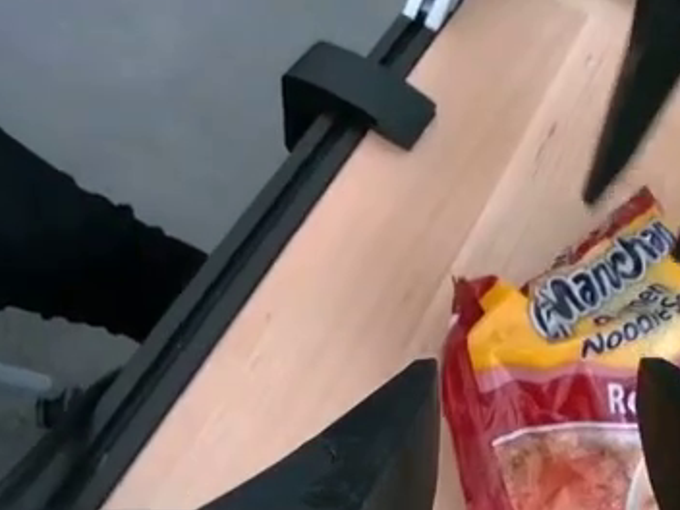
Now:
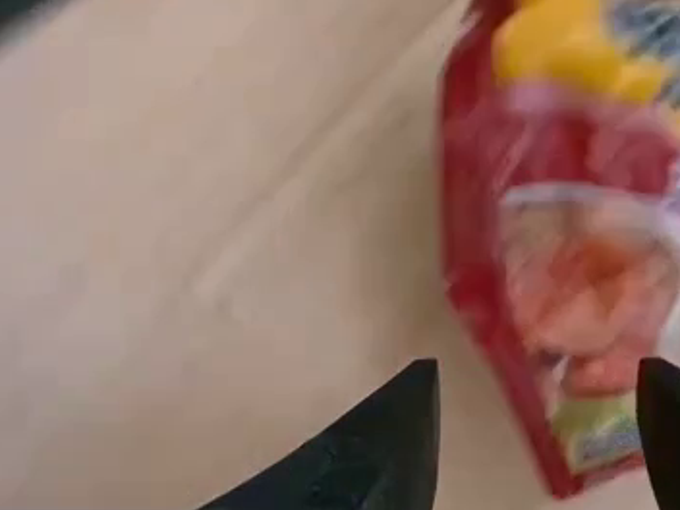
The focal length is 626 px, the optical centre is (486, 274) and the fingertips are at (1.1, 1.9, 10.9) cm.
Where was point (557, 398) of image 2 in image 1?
out of view
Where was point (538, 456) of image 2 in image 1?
out of view
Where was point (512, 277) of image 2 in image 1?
[510, 491]
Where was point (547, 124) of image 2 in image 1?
[511, 393]
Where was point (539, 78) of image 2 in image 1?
[499, 366]
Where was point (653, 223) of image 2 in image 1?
[598, 437]
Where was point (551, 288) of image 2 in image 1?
[537, 494]
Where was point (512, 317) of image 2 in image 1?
out of view
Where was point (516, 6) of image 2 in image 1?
[478, 313]
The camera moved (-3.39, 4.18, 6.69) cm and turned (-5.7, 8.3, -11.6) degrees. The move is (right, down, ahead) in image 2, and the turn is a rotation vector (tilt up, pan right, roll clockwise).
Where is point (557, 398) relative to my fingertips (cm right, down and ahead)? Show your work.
In image 1: out of view, so can't triangulate
Depth by eye ~ 12.1 cm
Right of the camera = (x - centre x) * depth / focal length = (557 - 486) * 12.1 / 626 = 1.4 cm
Down from the camera = (y - centre y) * depth / focal length = (398 - 274) * 12.1 / 626 = 2.4 cm
From the fingertips = (right, down, depth) - fingertips = (1.4, 2.4, 12.1) - (1.1, 1.9, 10.9) = (0.3, 0.5, 1.2) cm
Would closing now pinch that exact spot? maybe
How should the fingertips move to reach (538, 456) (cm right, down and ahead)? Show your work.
In image 1: out of view, so can't triangulate
Depth by eye ~ 12.3 cm
Right of the camera = (x - centre x) * depth / focal length = (538 - 486) * 12.3 / 626 = 1.0 cm
Down from the camera = (y - centre y) * depth / focal length = (456 - 274) * 12.3 / 626 = 3.6 cm
From the fingertips = (right, down, depth) - fingertips = (1.0, 3.6, 12.3) - (1.1, 1.9, 10.9) = (-0.1, 1.7, 1.4) cm
Would closing now pinch that exact spot? no
